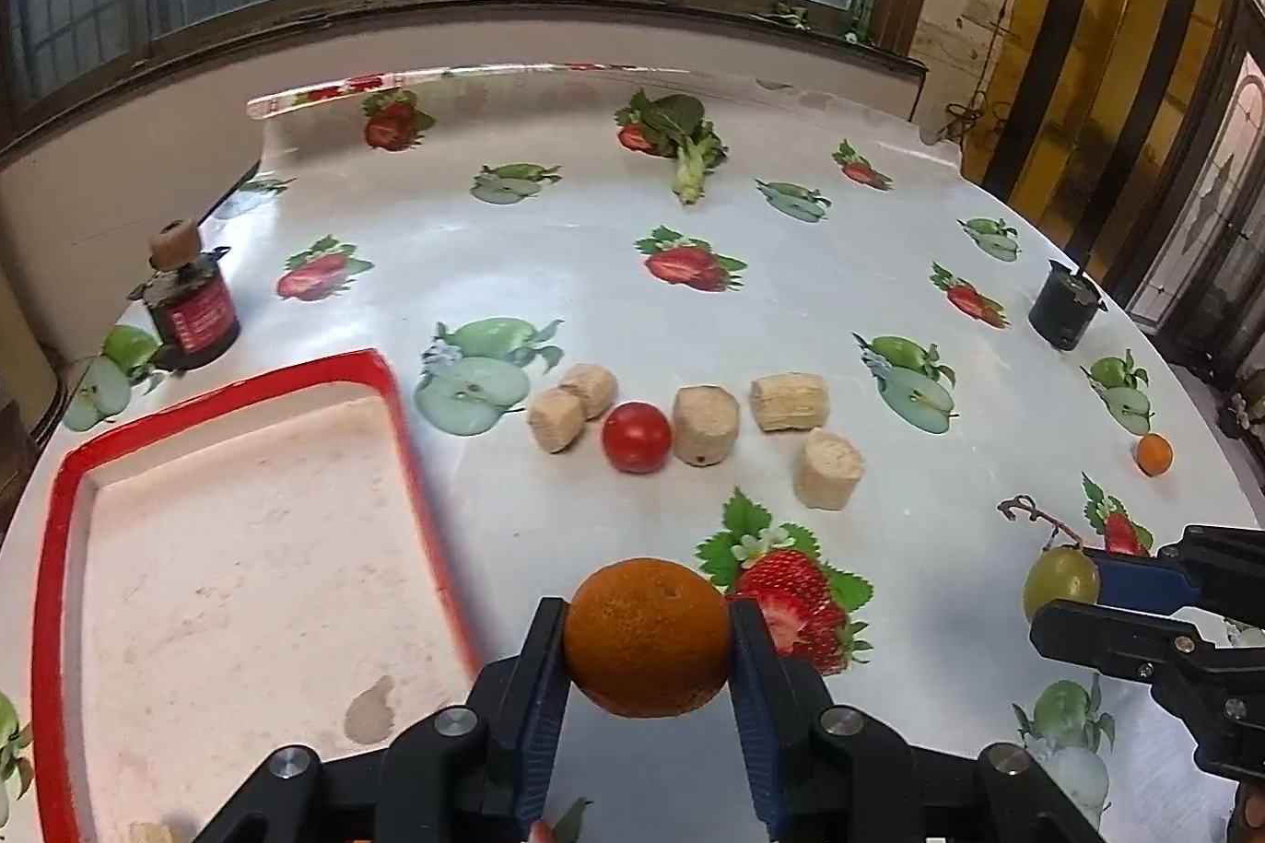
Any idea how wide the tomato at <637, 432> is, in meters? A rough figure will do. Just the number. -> 0.03
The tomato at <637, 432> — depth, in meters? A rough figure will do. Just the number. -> 0.25
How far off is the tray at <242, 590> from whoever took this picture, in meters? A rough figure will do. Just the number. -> 0.20
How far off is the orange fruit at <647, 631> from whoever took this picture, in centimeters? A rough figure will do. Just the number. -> 11
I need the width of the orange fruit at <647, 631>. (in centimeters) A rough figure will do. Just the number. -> 3
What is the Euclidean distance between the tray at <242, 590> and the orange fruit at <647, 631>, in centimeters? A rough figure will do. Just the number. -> 20
